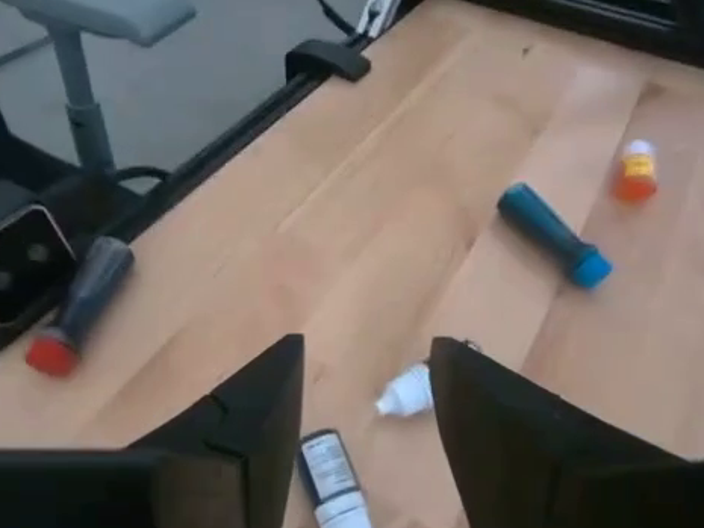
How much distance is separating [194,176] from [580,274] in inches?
8.43

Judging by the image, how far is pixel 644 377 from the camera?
8.63 inches

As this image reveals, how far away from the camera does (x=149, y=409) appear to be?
194 millimetres

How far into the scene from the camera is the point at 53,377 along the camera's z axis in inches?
7.86

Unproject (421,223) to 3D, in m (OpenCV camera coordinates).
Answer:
(0.037, -0.022, 0.270)

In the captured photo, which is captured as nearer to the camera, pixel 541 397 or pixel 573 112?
pixel 541 397

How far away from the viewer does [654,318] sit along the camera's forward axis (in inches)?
9.44

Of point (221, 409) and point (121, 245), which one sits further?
point (121, 245)

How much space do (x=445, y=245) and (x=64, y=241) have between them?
0.183 m

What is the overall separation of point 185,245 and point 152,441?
0.201 m

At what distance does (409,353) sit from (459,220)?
9.0cm

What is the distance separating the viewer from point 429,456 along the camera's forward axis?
191 millimetres

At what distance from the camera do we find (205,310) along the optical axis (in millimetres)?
226

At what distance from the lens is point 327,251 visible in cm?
25.3

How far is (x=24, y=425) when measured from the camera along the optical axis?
0.610ft

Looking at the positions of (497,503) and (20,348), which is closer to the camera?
(497,503)

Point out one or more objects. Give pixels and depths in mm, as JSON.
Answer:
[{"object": "small orange-capped vial", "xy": [635, 170], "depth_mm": 287}, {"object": "dark red-tipped marker", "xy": [77, 303], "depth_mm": 206}]

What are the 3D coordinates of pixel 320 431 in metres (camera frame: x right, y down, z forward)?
(-0.012, 0.061, 0.177)
